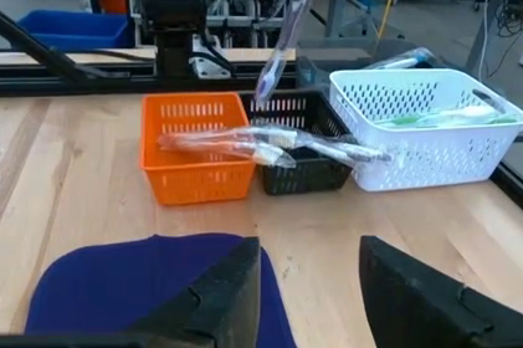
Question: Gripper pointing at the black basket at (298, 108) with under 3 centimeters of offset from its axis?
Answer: no

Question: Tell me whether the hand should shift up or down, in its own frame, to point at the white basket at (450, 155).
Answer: In the gripper frame, pointing straight at the white basket at (450, 155) requires the gripper to move down.

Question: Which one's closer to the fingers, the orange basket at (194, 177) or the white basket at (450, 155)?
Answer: Should be the orange basket.

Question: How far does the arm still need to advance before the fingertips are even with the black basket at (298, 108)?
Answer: Something like 42.7 centimeters.

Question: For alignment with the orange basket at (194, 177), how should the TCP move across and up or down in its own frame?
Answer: The gripper should go 8.1 centimeters to the left and 7.2 centimeters down.

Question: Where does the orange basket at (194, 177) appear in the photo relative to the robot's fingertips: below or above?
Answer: The orange basket at (194, 177) appears above the robot's fingertips in the photo.

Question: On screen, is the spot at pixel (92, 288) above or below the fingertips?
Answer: The spot at pixel (92, 288) appears below the fingertips in the photo.

